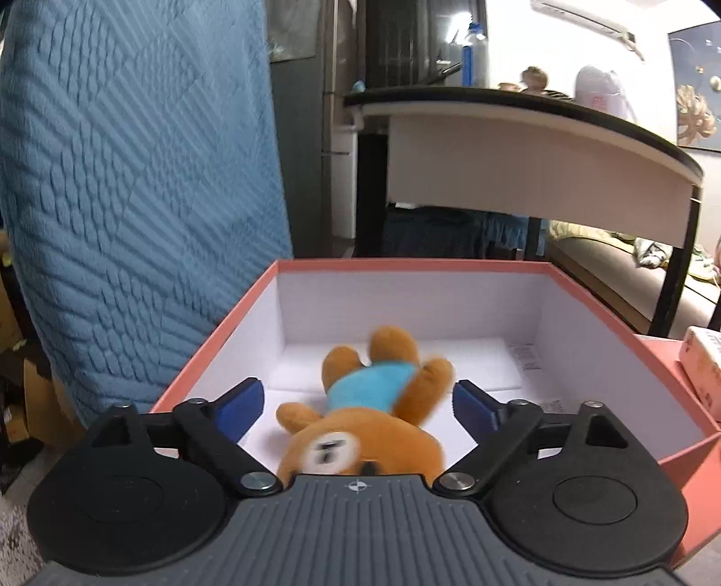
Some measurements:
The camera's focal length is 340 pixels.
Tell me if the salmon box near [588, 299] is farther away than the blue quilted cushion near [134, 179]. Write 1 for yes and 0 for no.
1

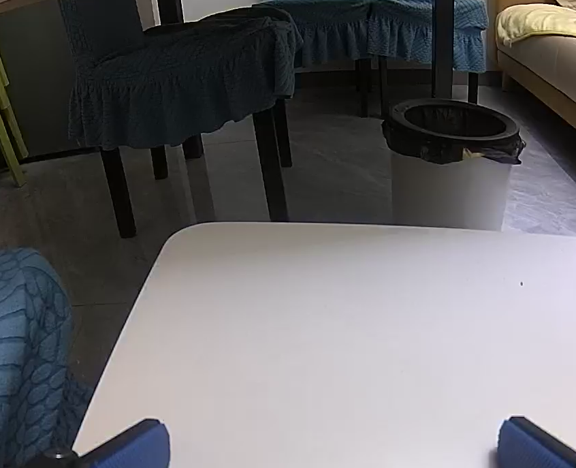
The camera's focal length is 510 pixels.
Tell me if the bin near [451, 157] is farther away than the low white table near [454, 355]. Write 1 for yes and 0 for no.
1

